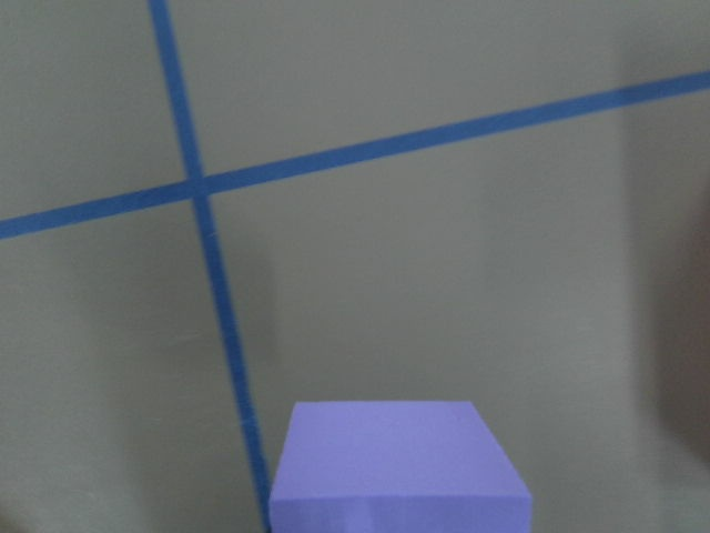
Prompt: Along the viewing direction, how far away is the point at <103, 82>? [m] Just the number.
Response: 0.28

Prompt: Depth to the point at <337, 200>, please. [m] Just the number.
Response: 0.29

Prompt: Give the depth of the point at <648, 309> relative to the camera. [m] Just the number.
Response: 0.30

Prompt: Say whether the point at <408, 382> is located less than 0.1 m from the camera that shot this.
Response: no

